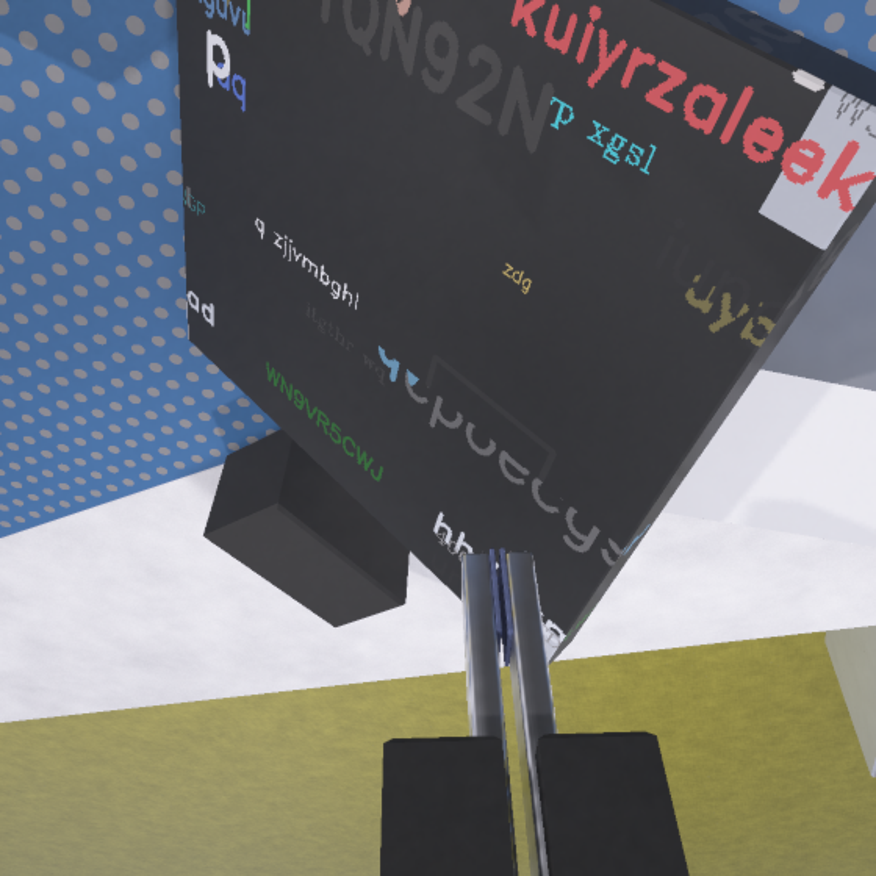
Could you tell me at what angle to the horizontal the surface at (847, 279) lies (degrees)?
About 90 deg.

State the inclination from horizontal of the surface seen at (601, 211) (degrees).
About 42 deg.

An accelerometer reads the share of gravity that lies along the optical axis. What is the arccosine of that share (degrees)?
About 47 deg.

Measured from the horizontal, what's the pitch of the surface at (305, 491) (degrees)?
About 90 deg.

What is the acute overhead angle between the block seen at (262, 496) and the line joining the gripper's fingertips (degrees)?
About 57 deg.

